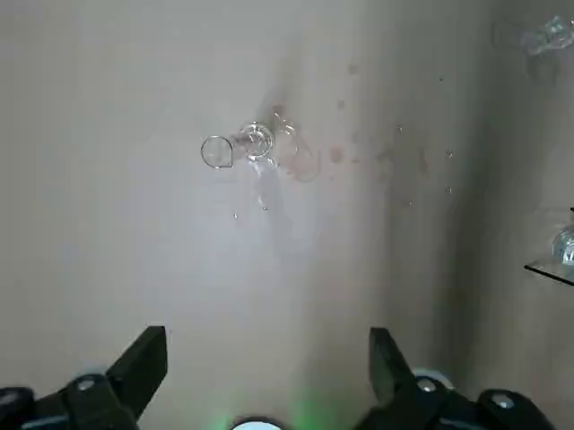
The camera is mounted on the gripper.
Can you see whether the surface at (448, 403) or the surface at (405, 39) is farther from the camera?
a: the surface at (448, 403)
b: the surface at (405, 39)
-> b
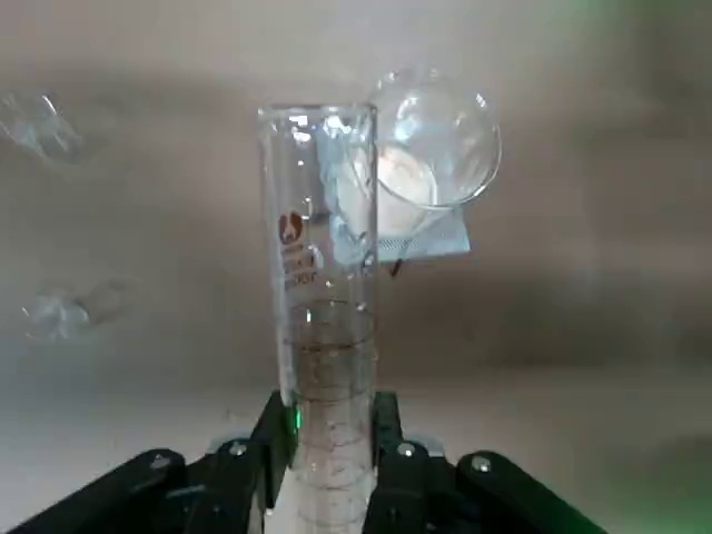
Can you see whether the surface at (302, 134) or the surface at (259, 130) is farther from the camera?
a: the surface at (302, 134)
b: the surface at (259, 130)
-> b
